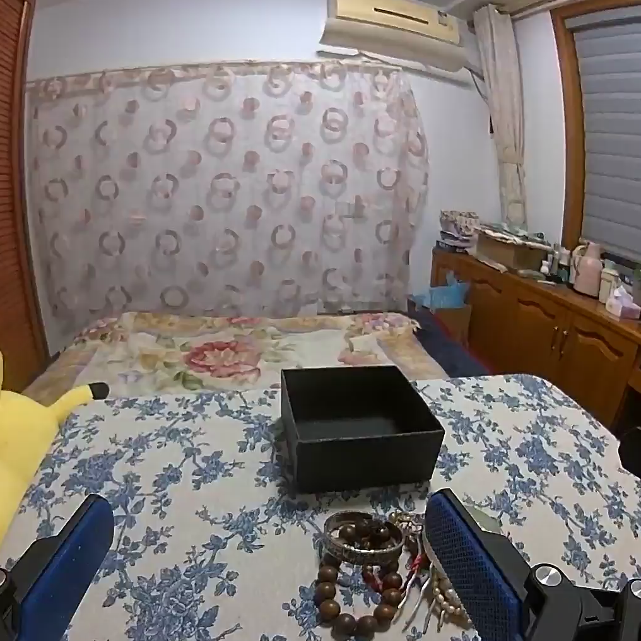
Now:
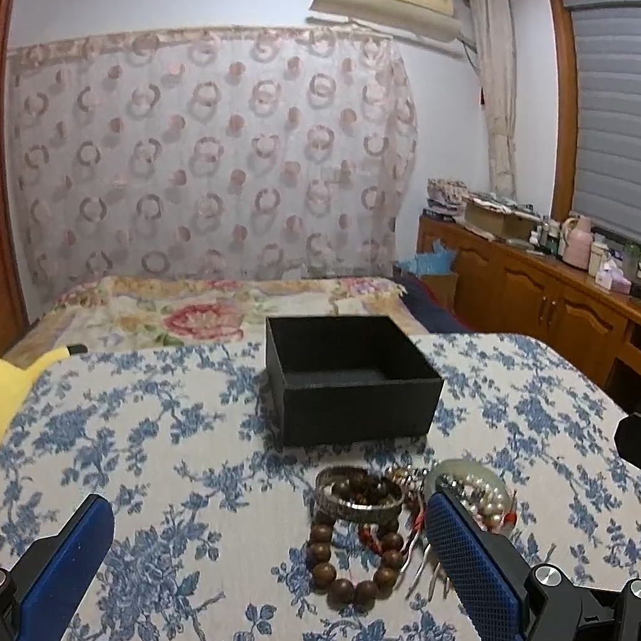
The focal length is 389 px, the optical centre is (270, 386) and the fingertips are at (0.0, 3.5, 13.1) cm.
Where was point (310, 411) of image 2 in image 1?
[320, 461]
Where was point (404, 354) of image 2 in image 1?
[410, 402]
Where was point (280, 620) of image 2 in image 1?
out of view
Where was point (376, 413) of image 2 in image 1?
[382, 462]
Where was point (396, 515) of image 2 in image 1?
[396, 557]
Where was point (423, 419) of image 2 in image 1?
[426, 467]
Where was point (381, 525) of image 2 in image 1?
[382, 566]
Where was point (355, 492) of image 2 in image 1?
[360, 536]
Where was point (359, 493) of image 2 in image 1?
[364, 537]
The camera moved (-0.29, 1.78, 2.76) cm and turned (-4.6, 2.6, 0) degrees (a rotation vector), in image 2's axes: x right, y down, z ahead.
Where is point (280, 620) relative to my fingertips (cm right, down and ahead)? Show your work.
Same point in image 1: out of view, so can't triangulate
Depth by eye ≈ 18.2 cm
Right of the camera ≈ 0.5 cm
Down from the camera ≈ 12.6 cm
Offset = (right, down, depth) - fingertips = (0.5, 12.6, 18.2) - (0.0, 3.5, 13.1) = (0.5, 9.1, 5.1) cm
Would the fingertips close on that exact spot? no
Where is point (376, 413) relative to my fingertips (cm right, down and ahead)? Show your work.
Same point in image 1: (382, 462)
Lens distortion: too large to triangulate
Depth by eye ≈ 29.1 cm
Right of the camera ≈ 8.2 cm
Down from the camera ≈ 2.1 cm
Offset = (right, down, depth) - fingertips = (8.2, 2.1, 29.1) - (0.0, 3.5, 13.1) = (8.2, -1.4, 16.0) cm
Would the fingertips close on that exact spot? no
